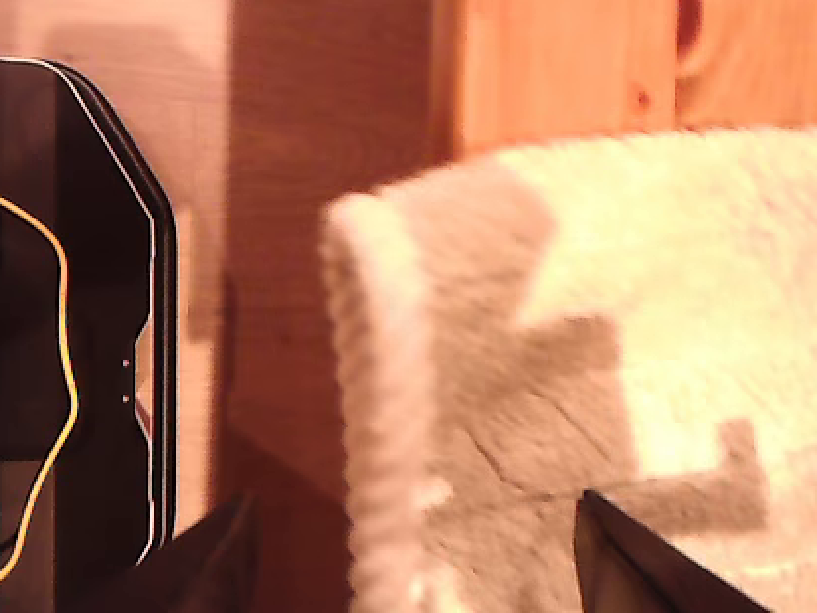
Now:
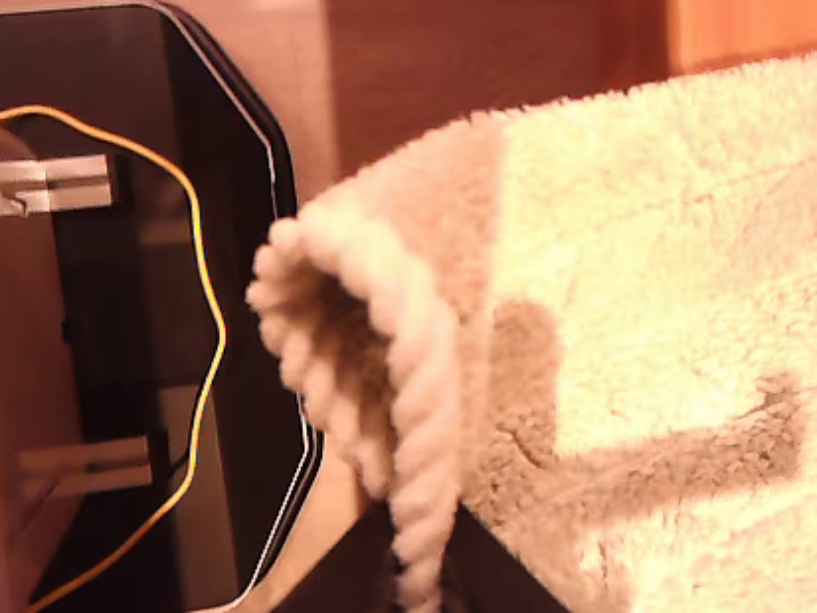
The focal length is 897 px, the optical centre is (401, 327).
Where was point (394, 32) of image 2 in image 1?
[297, 127]
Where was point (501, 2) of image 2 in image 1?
[404, 113]
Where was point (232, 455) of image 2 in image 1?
[68, 539]
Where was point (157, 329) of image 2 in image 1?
[4, 395]
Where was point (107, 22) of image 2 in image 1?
out of view
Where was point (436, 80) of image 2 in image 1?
[333, 177]
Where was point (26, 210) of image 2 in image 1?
out of view
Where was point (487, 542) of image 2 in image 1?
on the gripper
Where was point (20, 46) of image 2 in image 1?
out of view
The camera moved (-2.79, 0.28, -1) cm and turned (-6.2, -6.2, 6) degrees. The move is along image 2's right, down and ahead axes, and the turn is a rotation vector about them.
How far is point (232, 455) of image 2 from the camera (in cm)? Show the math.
In image 1: (68, 539)
Lens distortion: small
With the camera's turn undone = (68, 539) rotated by (6.2, 6.2, -6) degrees = (198, 460)
Parallax in x = 198 − 232 = -34 px
Pixels from centre = 198 − 401 = -203 px
Depth = (focal length × move right − pixels from centre × move ahead) ÷ parallax = (897 × (-2.79) − (-203) × (-1)) ÷ (-34) = (-2502.63 − 203) ÷ (-34) = -2705.63 ÷ (-34) = 79.6 cm
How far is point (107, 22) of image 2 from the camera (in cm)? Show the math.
In image 1: out of view, so can't triangulate
Depth ≈ 78.2 cm
